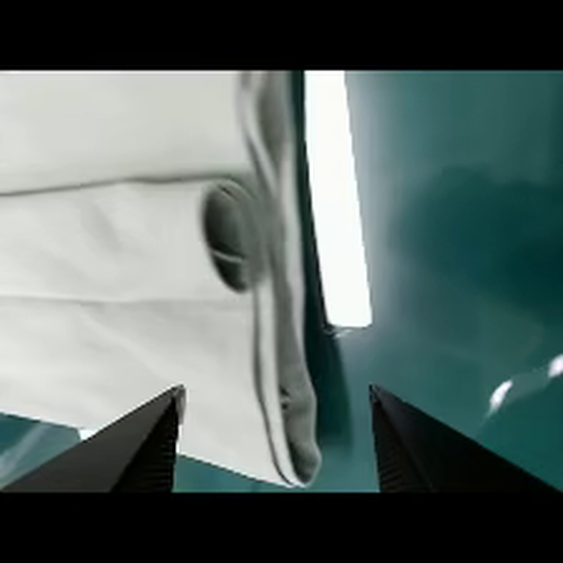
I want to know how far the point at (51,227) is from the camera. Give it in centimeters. Roughly 24 centimeters.
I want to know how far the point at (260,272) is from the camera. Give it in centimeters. Roughly 21 centimeters.
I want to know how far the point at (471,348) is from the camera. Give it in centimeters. Roughly 18 centimeters.
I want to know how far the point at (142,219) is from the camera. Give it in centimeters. Roughly 22 centimeters.
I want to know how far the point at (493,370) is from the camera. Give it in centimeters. Roughly 18 centimeters.
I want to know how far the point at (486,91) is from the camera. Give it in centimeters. Roughly 15 centimeters.
